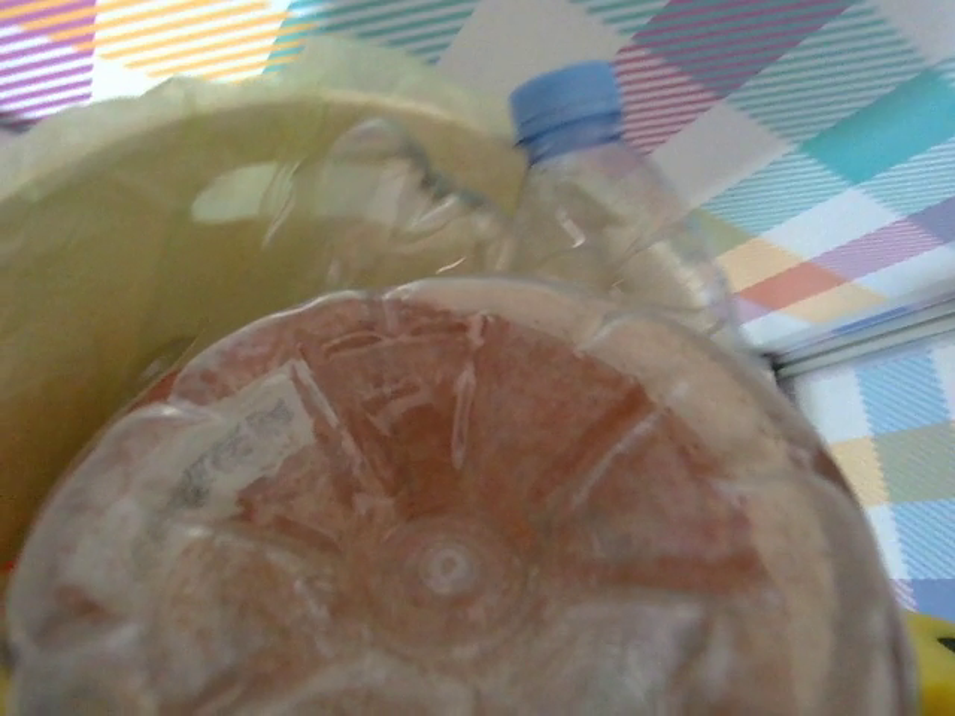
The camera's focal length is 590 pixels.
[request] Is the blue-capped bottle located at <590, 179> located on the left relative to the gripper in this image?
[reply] No.
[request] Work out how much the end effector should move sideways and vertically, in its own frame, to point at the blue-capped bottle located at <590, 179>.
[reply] Shift 3.4 cm to the right and 4.5 cm up.
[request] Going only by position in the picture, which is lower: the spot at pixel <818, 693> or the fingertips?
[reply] The spot at pixel <818, 693> is lower in the picture.
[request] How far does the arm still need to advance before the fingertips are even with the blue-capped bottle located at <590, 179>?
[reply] 10.4 cm ahead.
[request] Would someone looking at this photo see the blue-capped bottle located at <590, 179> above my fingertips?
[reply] Yes.
